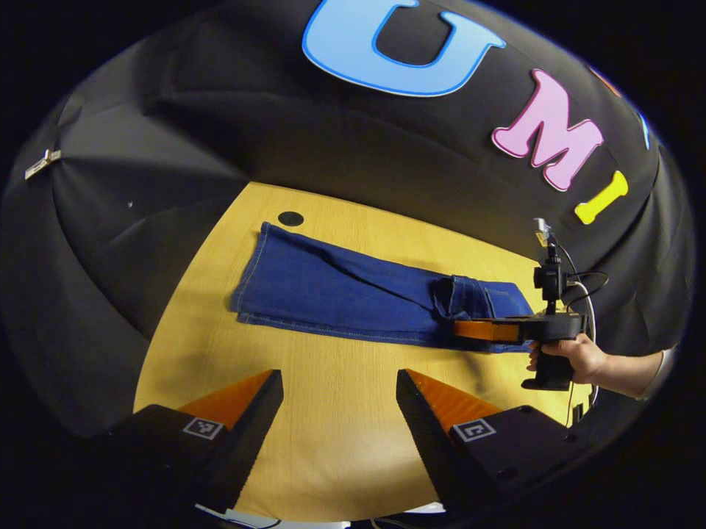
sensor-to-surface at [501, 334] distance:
28.0 cm.
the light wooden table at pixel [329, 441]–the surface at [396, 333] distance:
21.4 cm.
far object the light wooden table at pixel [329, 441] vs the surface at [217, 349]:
The surface at [217, 349].
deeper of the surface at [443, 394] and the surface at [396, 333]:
The surface at [396, 333].
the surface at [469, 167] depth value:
44.6 cm.
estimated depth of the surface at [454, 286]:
40.9 cm.
